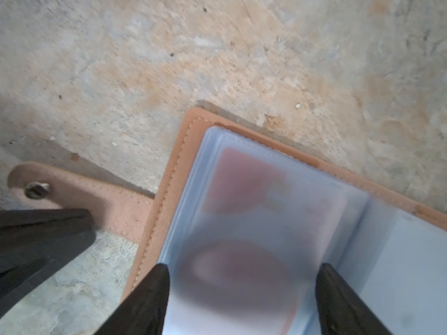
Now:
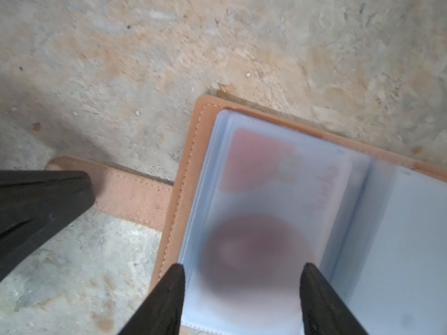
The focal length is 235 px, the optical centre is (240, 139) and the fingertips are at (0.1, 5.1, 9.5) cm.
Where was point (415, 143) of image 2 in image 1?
out of view
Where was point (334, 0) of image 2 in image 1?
[396, 26]
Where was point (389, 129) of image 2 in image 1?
out of view
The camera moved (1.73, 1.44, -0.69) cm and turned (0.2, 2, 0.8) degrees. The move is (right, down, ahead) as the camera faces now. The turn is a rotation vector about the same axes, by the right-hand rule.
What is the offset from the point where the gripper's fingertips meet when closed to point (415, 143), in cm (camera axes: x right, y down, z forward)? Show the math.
Match in image 1: out of view, so can't triangulate
Depth ≈ 11.2 cm
Right of the camera = (x − centre x) × depth ÷ focal length = (415 − 240) × 11.2 ÷ 235 = 8.3 cm
Down from the camera = (y − centre y) × depth ÷ focal length = (143 − 139) × 11.2 ÷ 235 = 0.2 cm
Offset = (right, down, depth) − fingertips = (8.3, 0.2, 11.2) − (0.1, 5.1, 9.5) = (8.2, -4.9, 1.7) cm
Between the fingers? no
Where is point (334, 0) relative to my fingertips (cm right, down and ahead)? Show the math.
Match in image 1: (396, 26)
Lens distortion: small
Without the rotation = (396, 26) rotated by (-0.2, -2, -0.8) degrees = (383, 27)
Parallax in x = 383 − 334 = 49 px
Pixels from centre = 383 − 240 = 143 px
Depth = (focal length × move right − pixels from centre × move ahead) ÷ parallax = (235 × 1.73 − 143 × (-0.69)) ÷ 49 = (406.55 − (-98.67)) ÷ 49 = 505.22 ÷ 49 = 10.3 cm
Right of the camera ≈ 4.2 cm
Down from the camera ≈ -5.7 cm
Offset = (right, down, depth) − fingertips = (4.2, -5.7, 10.3) − (0.1, 5.1, 9.5) = (4.1, -10.8, 0.8) cm
Between the fingers? no
